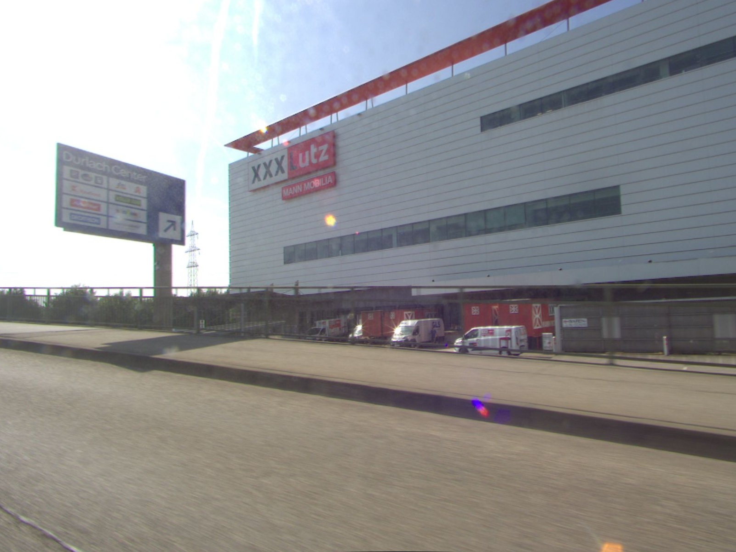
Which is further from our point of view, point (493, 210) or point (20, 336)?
point (493, 210)

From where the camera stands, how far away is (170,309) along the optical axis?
13859 millimetres

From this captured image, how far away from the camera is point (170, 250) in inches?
552

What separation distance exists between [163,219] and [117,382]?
766 centimetres

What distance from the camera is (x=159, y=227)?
538 inches

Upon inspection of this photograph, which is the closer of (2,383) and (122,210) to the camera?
(2,383)

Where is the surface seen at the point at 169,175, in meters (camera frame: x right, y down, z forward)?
(-5.94, -2.90, 14.13)

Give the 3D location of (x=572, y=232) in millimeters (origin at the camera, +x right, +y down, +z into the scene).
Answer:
(18433, -3758, 39601)

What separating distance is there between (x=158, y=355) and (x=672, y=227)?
127 ft

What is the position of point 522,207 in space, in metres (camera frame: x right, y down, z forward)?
(15.01, -6.35, 42.88)

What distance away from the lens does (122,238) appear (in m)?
13.2

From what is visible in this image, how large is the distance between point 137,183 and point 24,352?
16.4 feet

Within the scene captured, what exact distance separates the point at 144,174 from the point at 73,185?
200 centimetres

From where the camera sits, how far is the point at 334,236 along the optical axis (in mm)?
59061

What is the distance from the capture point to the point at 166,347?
9.40 meters

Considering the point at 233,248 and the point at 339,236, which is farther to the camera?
the point at 233,248

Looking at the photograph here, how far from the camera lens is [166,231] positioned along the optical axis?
13.9 metres

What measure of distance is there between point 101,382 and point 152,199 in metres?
7.71

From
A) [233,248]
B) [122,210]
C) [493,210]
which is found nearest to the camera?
[122,210]

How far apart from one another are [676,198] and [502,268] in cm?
1549

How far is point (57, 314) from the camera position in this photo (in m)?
16.0

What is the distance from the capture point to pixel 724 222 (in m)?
32.4

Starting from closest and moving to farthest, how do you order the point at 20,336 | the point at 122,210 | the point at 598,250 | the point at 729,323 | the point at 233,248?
the point at 20,336, the point at 122,210, the point at 729,323, the point at 598,250, the point at 233,248
